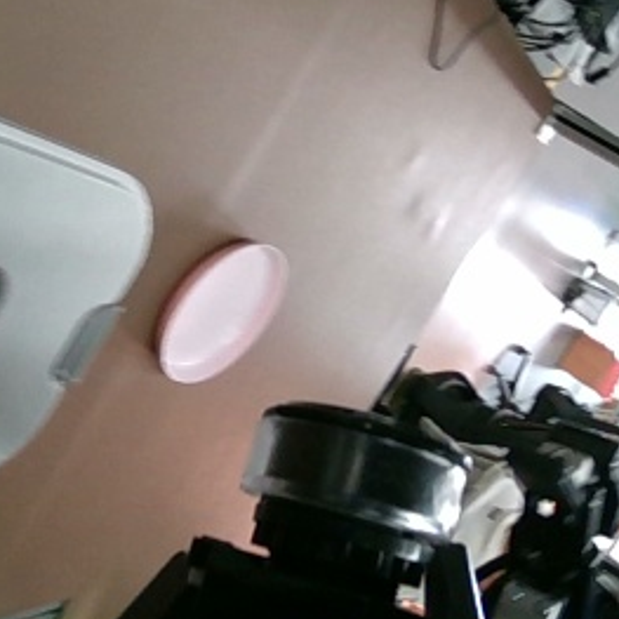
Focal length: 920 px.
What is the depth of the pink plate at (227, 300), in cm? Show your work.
Real span ≈ 18.3 cm
Opposite edges: (170, 377), (268, 245)
Apparent span = √((268 − 170)² + (377 − 245)²) = 164 px
Depth = focal length × real span ÷ apparent span = 920 × 18.3 ÷ 164 = 102.7 cm
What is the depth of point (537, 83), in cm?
147.8
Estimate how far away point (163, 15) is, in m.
0.737
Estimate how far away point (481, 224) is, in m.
1.628
